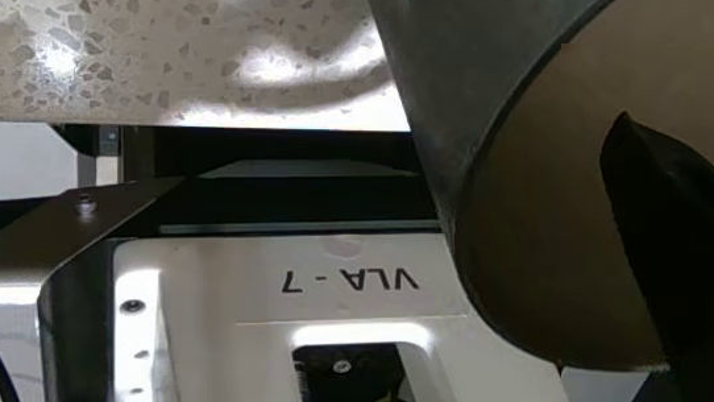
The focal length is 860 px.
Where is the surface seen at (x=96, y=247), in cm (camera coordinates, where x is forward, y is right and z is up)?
(37.0, -11.5, -2.0)

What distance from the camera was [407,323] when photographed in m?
0.376

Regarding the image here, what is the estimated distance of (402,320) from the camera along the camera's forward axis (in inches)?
14.79

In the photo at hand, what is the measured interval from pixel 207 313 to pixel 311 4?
0.178 m

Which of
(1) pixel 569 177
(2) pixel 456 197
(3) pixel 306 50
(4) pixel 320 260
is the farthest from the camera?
(4) pixel 320 260

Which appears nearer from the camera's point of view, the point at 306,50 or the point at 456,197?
the point at 456,197

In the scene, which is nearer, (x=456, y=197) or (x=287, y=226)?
(x=456, y=197)

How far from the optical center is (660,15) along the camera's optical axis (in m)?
0.161

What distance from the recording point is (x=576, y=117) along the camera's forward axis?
163mm

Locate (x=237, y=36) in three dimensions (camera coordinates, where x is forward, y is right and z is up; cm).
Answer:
(21.5, -3.0, 4.2)

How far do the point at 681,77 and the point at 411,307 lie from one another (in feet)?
0.769

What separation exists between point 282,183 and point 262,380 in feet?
0.394

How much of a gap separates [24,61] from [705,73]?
14.9 cm

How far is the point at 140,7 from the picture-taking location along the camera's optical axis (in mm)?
203

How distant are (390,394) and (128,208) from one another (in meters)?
0.193

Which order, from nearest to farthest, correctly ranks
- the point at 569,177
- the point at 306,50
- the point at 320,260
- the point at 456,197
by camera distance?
the point at 456,197 < the point at 569,177 < the point at 306,50 < the point at 320,260

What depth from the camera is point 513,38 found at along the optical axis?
99mm

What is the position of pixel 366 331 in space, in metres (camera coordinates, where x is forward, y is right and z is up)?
(0.371, 0.003, -0.055)

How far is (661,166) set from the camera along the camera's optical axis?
0.118 m

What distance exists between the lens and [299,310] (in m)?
0.366

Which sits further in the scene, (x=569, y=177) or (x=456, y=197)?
(x=569, y=177)

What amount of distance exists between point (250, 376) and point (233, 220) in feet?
0.277

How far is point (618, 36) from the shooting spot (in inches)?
6.47
